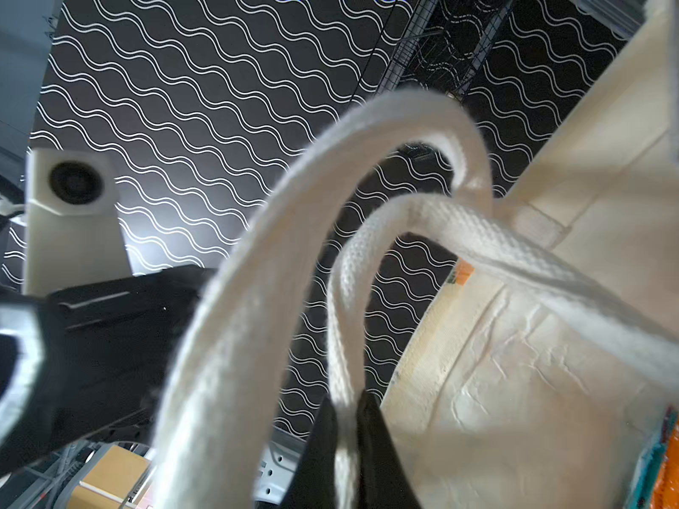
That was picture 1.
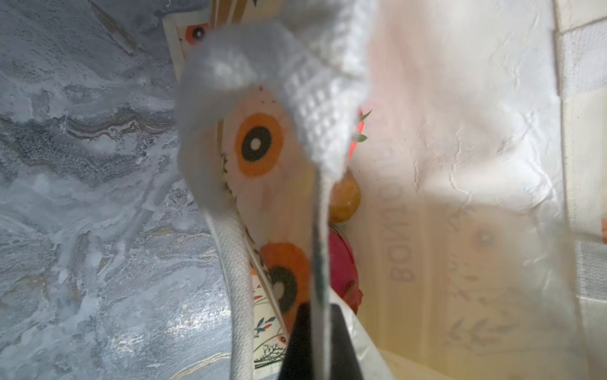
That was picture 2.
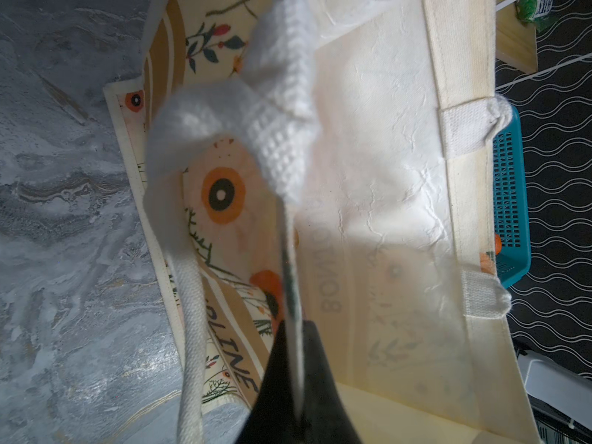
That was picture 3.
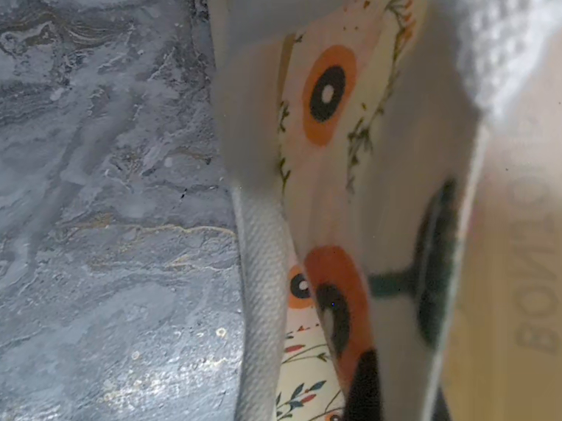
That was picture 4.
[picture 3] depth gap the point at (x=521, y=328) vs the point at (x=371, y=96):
42.5 centimeters.
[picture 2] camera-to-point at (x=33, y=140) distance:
25.3 centimeters.
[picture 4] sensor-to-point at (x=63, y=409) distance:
31.8 centimeters.
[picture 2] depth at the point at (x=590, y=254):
21.0 centimeters.
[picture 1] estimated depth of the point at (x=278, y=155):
54.3 centimeters.
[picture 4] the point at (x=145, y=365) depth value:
32.5 centimeters.
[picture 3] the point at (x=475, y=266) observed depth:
22.0 centimeters.
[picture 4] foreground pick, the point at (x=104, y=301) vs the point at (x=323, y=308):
The point at (x=323, y=308).
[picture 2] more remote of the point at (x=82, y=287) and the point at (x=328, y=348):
The point at (x=82, y=287).
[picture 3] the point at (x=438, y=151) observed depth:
21.0 centimeters.
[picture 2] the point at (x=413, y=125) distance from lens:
26.0 centimeters.
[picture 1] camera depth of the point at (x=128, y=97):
51.9 centimeters.
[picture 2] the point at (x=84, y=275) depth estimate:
27.1 centimeters.
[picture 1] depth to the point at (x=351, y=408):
8.5 centimeters.
